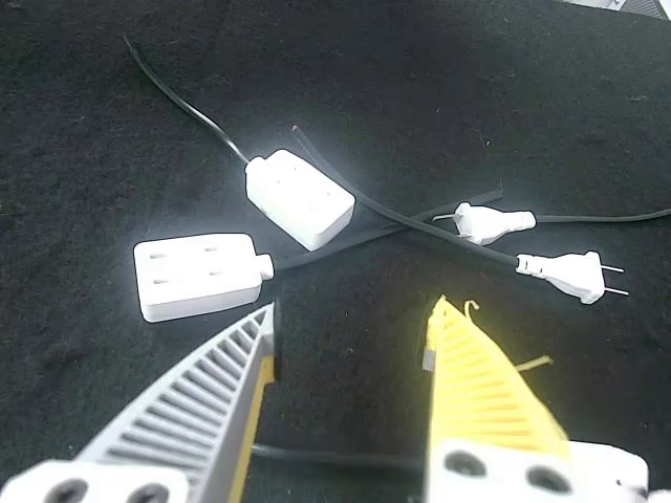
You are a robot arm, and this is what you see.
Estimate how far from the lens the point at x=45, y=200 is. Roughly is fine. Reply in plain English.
The point at x=45, y=200 appears at a camera distance of 22 cm.

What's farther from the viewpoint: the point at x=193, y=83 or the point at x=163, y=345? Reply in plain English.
Ranking the point at x=193, y=83 and the point at x=163, y=345 by depth, the farther comes out as the point at x=193, y=83.

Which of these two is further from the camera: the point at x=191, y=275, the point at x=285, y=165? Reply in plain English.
Out of the point at x=191, y=275 and the point at x=285, y=165, the one further from the camera is the point at x=285, y=165.

